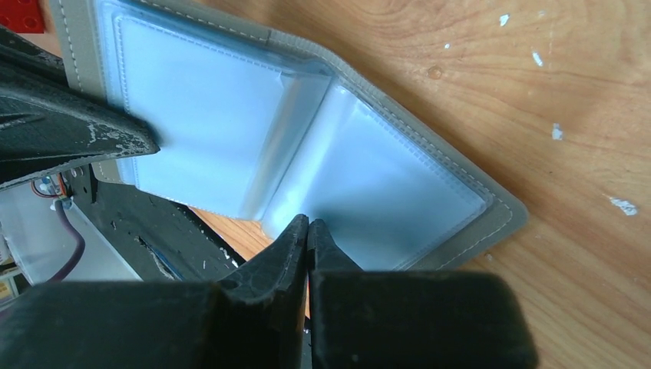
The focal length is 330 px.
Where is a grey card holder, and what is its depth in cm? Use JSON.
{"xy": [288, 141], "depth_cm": 12.7}
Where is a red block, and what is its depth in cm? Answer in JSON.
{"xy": [21, 18], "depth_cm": 24.1}
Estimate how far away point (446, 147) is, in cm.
10.7
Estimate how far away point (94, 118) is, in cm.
11.2
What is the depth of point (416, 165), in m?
0.109
